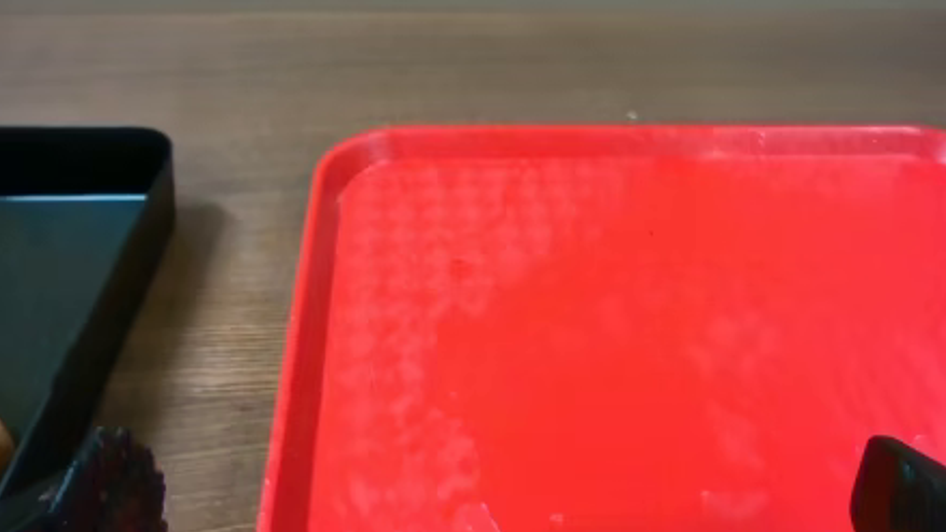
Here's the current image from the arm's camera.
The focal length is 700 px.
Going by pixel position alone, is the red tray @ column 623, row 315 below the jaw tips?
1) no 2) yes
1)
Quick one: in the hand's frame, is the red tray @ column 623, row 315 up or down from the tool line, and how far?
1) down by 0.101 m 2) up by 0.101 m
1)
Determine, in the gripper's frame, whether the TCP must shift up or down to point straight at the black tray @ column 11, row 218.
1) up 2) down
2)
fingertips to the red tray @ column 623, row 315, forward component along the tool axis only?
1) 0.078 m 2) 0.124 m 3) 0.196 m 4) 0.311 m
3)
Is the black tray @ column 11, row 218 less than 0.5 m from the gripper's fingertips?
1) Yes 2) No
1)
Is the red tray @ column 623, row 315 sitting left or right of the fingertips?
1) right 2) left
1)
